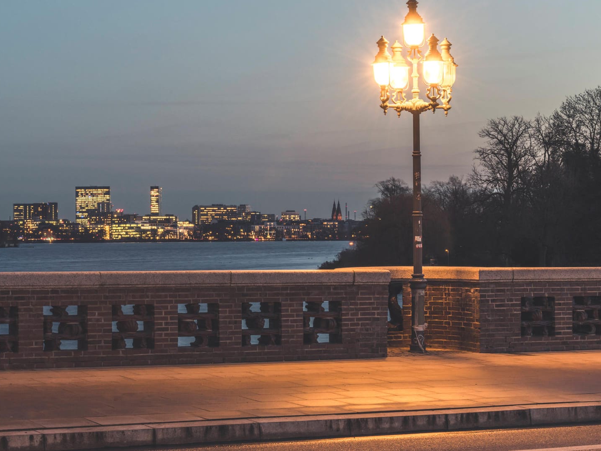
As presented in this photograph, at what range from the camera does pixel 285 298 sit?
12905mm

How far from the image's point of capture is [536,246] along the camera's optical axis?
63260 millimetres

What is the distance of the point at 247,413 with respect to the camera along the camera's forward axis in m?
8.74

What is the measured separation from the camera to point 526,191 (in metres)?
67.2

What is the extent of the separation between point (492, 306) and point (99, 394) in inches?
259

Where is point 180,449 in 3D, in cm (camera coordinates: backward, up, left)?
(-790, -193, 104)

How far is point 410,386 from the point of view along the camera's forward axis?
10.7 meters

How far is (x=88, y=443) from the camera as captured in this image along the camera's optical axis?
25.7 feet

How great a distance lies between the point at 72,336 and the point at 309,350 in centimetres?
330

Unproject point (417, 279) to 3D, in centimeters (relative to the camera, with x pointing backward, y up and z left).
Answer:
(-1374, -81, -175)

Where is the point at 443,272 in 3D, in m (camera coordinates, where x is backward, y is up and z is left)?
(-14.48, -0.75, -2.25)

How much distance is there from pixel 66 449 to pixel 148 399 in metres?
1.77

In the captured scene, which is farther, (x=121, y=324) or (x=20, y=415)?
(x=121, y=324)

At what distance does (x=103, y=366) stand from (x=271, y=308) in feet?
8.08

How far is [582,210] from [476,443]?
48526 mm

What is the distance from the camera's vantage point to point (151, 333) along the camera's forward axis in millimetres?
12297

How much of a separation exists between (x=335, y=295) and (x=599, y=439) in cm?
529

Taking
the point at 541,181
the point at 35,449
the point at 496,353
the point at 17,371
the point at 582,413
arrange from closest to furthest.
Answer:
the point at 35,449 < the point at 582,413 < the point at 17,371 < the point at 496,353 < the point at 541,181

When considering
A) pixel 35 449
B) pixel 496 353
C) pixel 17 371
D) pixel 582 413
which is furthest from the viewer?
pixel 496 353

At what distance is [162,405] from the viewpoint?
361 inches

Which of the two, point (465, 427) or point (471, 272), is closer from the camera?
point (465, 427)

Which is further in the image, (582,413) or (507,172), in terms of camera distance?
(507,172)

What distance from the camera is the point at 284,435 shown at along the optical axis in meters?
8.38
